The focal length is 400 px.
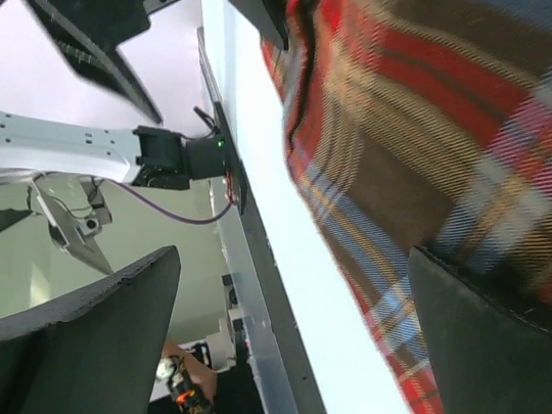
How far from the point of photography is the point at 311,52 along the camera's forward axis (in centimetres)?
17.9

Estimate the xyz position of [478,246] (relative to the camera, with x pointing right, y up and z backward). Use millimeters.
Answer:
(59, -12, -113)

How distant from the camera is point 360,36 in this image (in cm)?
13.5

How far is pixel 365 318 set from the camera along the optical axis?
185 millimetres

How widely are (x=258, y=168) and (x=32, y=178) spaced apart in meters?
0.703

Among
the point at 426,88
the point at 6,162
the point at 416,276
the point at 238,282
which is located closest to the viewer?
the point at 426,88

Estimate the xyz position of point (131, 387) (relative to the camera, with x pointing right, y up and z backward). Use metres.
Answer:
(-0.039, -0.049, -0.110)

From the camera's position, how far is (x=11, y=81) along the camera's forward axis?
2.528 ft

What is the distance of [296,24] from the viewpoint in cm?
17.6

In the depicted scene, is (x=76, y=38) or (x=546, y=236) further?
(x=76, y=38)

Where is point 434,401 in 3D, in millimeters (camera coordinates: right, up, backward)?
(60, -73, -147)

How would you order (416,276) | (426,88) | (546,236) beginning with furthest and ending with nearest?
1. (416,276)
2. (426,88)
3. (546,236)

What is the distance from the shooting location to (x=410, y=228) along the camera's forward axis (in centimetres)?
14.2

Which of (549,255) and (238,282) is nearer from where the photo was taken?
(549,255)

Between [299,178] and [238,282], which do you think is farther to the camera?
[238,282]

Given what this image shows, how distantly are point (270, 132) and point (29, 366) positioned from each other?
1.106ft

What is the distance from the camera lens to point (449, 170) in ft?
0.383

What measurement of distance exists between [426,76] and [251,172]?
1.340 ft

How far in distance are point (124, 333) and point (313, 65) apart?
0.441 ft

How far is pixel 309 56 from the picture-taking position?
0.181 metres

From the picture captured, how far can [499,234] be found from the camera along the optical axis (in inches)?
4.15

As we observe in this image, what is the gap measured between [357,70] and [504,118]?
0.061 m

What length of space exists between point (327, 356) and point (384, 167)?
244 mm
